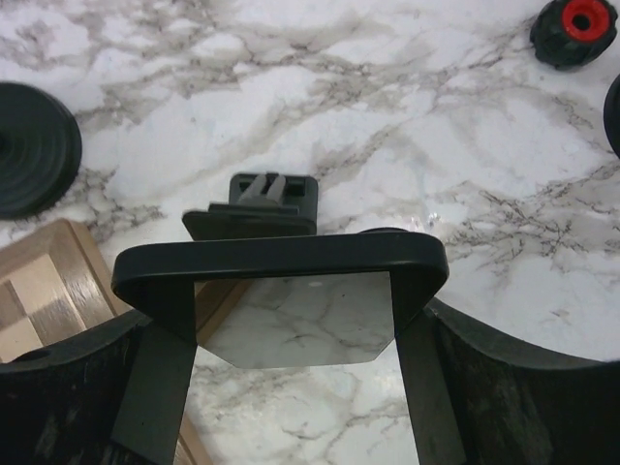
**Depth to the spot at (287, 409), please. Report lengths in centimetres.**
29.4 cm.

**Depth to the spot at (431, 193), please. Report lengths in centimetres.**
31.0 cm.

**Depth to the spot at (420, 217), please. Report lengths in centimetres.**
30.8 cm.

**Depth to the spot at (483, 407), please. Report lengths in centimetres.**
6.8 cm.

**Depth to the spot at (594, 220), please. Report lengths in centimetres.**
30.9 cm.

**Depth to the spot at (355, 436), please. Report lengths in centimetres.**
29.3 cm.

